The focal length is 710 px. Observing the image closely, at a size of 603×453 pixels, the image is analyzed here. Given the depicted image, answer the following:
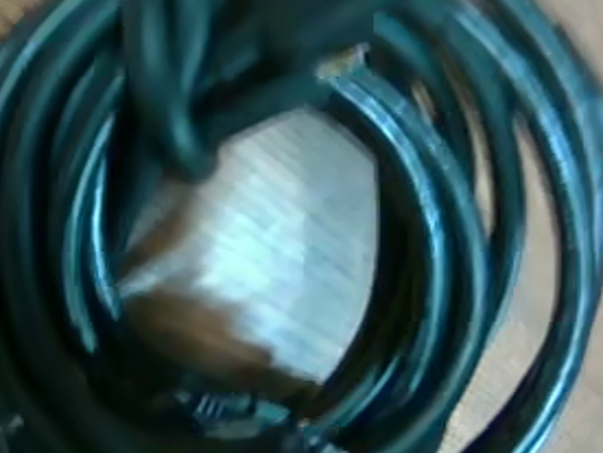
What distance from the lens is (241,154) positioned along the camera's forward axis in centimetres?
14.2

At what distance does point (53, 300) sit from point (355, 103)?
0.057 meters

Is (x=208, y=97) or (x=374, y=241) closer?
(x=208, y=97)

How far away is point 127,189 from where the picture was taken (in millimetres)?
110

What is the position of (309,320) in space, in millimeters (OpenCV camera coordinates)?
(1, 23, 176)

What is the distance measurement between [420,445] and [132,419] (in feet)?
0.164

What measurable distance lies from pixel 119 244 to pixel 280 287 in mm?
56

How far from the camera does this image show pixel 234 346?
6.36 inches

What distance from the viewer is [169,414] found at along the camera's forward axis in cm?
12.3

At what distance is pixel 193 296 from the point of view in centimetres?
14.7

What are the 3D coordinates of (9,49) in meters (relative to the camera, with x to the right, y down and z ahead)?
(-0.042, -0.026, 0.098)

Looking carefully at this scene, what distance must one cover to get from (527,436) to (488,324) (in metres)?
0.019

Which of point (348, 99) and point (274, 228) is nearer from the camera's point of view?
point (348, 99)

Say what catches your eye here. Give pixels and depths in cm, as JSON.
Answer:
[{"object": "coil", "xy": [14, 272], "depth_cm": 10.1}]

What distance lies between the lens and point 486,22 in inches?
4.83

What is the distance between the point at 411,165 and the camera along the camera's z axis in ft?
0.401

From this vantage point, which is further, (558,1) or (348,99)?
(558,1)

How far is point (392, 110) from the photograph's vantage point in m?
0.119
